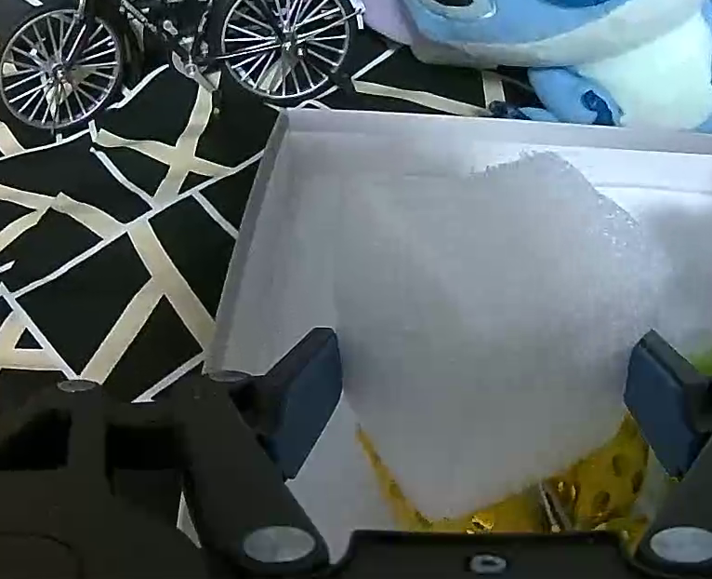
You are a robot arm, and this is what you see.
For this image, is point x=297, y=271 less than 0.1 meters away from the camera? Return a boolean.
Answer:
False
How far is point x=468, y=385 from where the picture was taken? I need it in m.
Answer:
Roughly 0.123 meters
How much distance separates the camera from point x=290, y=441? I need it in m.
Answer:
Roughly 0.110 meters
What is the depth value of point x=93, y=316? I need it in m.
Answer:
Roughly 0.240 meters
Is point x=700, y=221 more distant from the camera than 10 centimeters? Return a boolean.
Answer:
True
